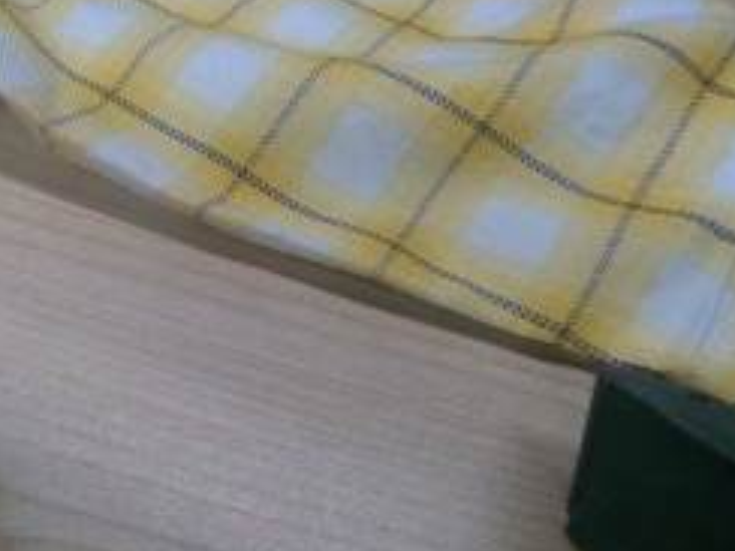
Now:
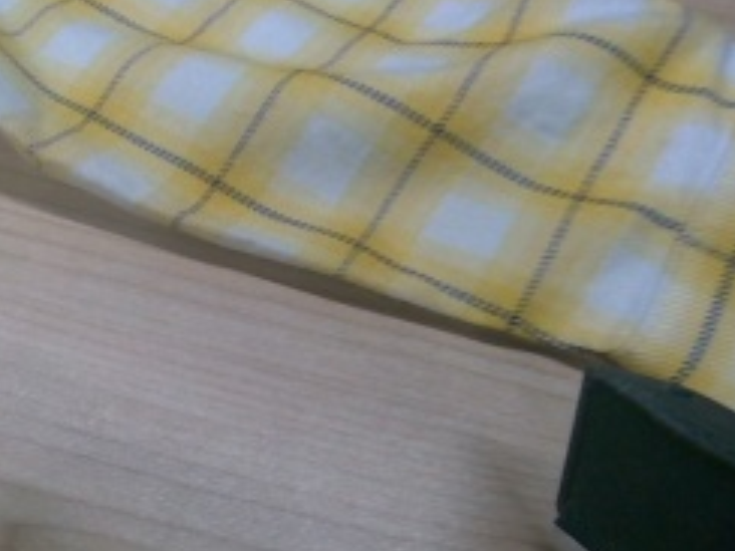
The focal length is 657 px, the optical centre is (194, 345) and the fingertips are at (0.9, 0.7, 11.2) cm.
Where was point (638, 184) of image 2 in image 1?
[698, 194]
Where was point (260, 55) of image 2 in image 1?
[292, 42]
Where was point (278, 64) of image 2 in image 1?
[312, 52]
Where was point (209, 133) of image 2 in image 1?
[237, 121]
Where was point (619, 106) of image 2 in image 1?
[675, 112]
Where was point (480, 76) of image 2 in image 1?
[529, 73]
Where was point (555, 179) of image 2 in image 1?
[606, 185]
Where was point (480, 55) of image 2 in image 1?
[528, 52]
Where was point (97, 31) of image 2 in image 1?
[119, 9]
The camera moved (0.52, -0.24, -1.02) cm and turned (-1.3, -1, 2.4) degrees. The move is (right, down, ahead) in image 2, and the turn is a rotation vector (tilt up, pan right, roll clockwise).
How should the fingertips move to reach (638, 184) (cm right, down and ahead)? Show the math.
In image 1: (698, 194)
Lens distortion: small
With the camera's turn undone = (698, 194) rotated by (1.3, 1, -2.4) degrees = (712, 154)
Shift in x = 712 − 638 = 74 px
Pixels from centre = 712 − 194 = 518 px
Depth = (focal length × move right − pixels from centre × move ahead) ÷ shift = (657 × 0.52 − 518 × (-1.02)) ÷ 74 = (341.64 − (-528.36)) ÷ 74 = 870 ÷ 74 = 11.8 cm
Right of the camera = (x − centre x) × depth ÷ focal length = (638 − 194) × 11.8 ÷ 657 = 8.0 cm
Down from the camera = (y − centre y) × depth ÷ focal length = (184 − 345) × 11.8 ÷ 657 = -2.9 cm
From the fingertips = (right, down, depth) − fingertips = (8.0, -2.9, 11.8) − (0.9, 0.7, 11.2) = (7.1, -3.6, 0.6) cm
Between the fingers? no
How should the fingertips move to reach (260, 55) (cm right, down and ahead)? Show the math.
In image 1: (292, 42)
Lens distortion: small
With the camera's turn undone = (292, 42) rotated by (1.3, 1, -2.4) degrees = (292, 19)
Shift in y = 19 − 55 = -36 px
Pixels from centre = 19 − 345 = -326 px
Depth = (focal length × move down − pixels from centre × move ahead) ÷ shift = (657 × (-0.24) − (-326) × (-1.02)) ÷ (-36) = (-157.68 − 332.52) ÷ (-36) = -490.2 ÷ (-36) = 13.6 cm
Right of the camera = (x − centre x) × depth ÷ focal length = (260 − 194) × 13.6 ÷ 657 = 1.4 cm
Down from the camera = (y − centre y) × depth ÷ focal length = (55 − 345) × 13.6 ÷ 657 = -6.0 cm
From the fingertips = (right, down, depth) − fingertips = (1.4, -6.0, 13.6) − (0.9, 0.7, 11.2) = (0.5, -6.7, 2.4) cm
Between the fingers? no
